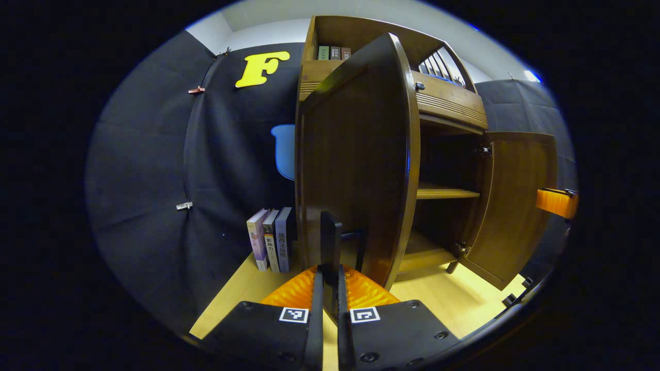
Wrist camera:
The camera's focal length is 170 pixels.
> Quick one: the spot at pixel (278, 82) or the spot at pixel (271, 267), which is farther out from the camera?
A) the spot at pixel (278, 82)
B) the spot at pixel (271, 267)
A
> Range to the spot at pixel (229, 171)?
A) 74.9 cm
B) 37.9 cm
A
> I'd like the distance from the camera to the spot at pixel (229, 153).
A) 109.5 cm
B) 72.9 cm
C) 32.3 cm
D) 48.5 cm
B
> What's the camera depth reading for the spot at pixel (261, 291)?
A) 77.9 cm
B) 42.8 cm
B
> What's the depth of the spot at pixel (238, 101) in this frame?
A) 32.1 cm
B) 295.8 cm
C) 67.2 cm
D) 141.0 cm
C
